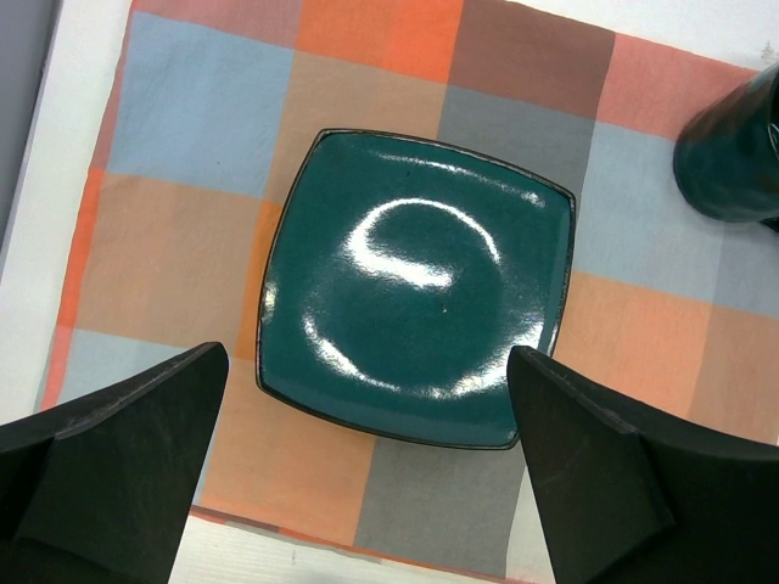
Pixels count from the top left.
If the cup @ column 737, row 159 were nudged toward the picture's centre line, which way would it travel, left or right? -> left
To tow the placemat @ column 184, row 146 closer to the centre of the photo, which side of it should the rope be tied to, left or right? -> right
